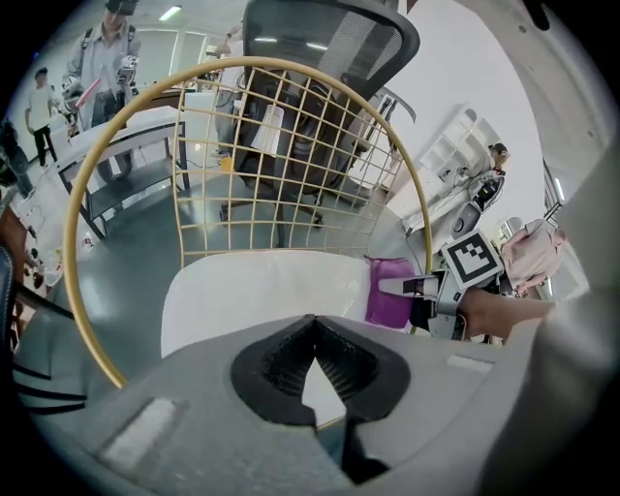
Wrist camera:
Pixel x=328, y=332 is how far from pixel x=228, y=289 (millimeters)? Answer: 165
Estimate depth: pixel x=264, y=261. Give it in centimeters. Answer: 25.0
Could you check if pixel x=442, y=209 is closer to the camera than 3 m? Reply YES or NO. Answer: YES
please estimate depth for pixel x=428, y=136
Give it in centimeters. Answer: 140.7
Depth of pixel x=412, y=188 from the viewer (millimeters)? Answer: 1569
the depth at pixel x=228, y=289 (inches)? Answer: 7.3
